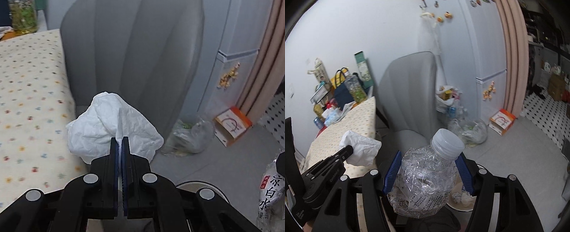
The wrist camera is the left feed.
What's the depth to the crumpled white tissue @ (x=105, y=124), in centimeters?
12 cm, roughly.
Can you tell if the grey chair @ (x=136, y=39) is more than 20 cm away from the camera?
Yes
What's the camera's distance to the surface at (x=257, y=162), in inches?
The surface at (x=257, y=162) sits about 43 in away.
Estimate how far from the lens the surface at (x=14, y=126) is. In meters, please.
Maybe 0.22 m.
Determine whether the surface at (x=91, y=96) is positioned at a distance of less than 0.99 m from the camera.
Yes
